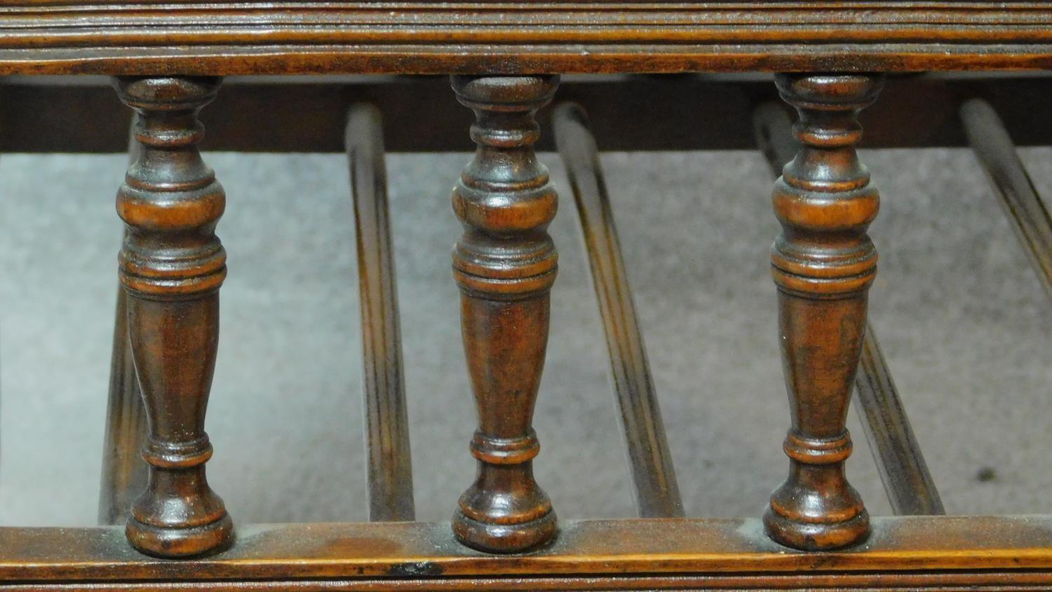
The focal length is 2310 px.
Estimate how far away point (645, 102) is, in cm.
92.9
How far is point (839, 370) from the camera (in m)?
0.648
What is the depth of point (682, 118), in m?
0.932
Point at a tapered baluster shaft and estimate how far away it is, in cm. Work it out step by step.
Position in the image: (172, 312)
Endpoints: (168, 81), (181, 556)
Size in the image = √((181 - 168)² + (556 - 81)²) = 475 px
Real size ≈ 13.0 cm
Distance from the camera = focal length × real size / size in the image = 2310 × 13.0 / 475 = 63.2 cm
